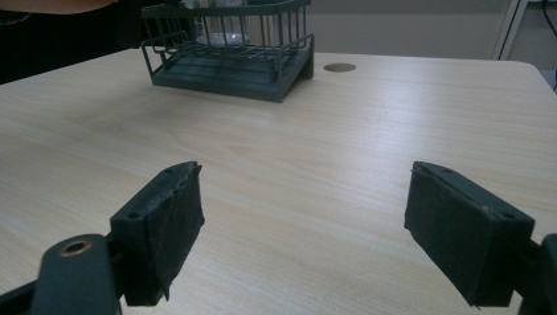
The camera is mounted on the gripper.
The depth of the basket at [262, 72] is 37.7 cm.
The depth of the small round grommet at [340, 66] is 45.4 cm.
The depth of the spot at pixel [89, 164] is 25.8 cm.
